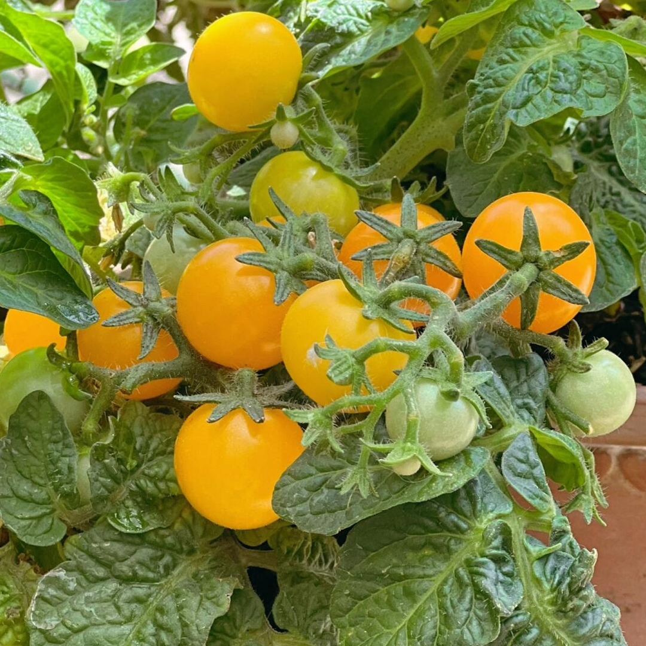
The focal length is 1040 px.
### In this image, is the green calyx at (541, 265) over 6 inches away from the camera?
yes

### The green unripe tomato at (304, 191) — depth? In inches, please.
roughly 8.7 inches

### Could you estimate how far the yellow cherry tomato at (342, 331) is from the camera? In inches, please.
roughly 7.0 inches

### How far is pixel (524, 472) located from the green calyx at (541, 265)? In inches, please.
roughly 1.5 inches

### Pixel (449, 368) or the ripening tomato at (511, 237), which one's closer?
pixel (449, 368)

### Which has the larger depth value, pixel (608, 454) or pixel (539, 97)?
pixel (608, 454)

